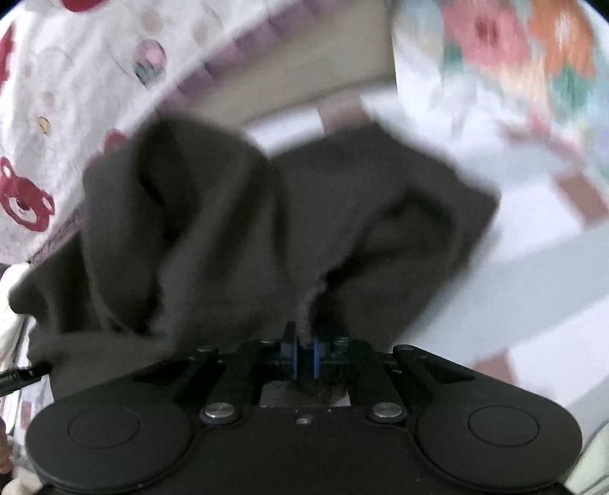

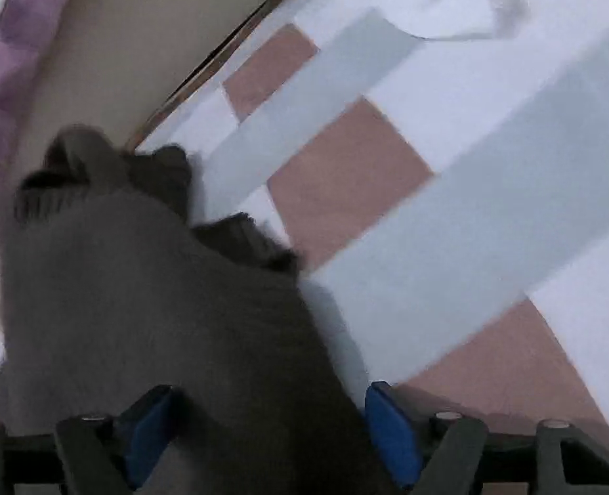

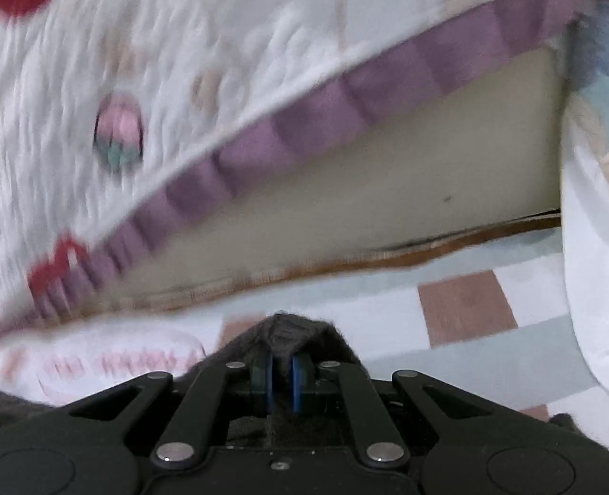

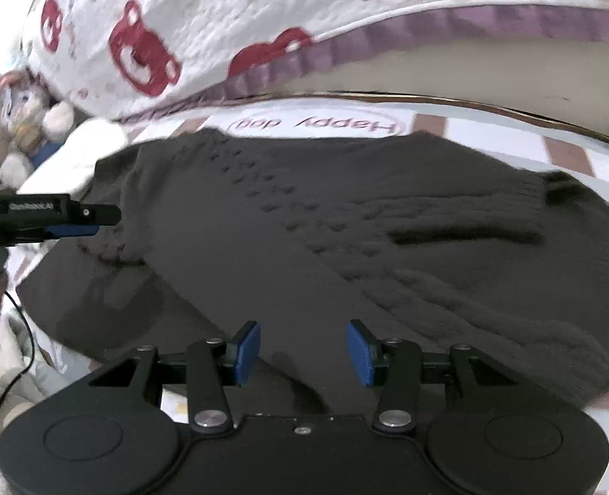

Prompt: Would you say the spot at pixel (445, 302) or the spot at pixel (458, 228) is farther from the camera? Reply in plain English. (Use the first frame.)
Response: Comparing the spot at pixel (445, 302) with the spot at pixel (458, 228), the object at greater depth is the spot at pixel (445, 302).

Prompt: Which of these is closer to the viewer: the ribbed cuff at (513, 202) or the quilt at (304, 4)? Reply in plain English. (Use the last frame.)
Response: Between the ribbed cuff at (513, 202) and the quilt at (304, 4), the one that comes first in depth is the ribbed cuff.

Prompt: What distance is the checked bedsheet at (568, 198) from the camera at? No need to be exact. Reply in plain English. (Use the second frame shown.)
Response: The distance from the camera to the checked bedsheet at (568, 198) is 145 mm.

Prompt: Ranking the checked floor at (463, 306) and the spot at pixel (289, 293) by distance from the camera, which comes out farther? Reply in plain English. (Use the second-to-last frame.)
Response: Of the checked floor at (463, 306) and the spot at pixel (289, 293), the more remote from the camera is the spot at pixel (289, 293).

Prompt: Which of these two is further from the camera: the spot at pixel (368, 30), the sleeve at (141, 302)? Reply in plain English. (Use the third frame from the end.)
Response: Depth comparison of the spot at pixel (368, 30) and the sleeve at (141, 302): the farther is the spot at pixel (368, 30).

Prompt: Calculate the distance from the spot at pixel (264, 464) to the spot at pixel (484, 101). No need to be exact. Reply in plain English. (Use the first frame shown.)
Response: As the crow flies, the spot at pixel (264, 464) to the spot at pixel (484, 101) is 422 mm.

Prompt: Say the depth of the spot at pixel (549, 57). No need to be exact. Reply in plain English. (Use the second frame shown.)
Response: In camera coordinates, the spot at pixel (549, 57) has a depth of 171 mm.

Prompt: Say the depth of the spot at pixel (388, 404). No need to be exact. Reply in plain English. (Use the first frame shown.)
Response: The spot at pixel (388, 404) sits 57 mm from the camera.

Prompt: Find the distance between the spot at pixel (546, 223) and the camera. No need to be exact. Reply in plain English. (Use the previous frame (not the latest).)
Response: The distance from the camera to the spot at pixel (546, 223) is 281 mm.

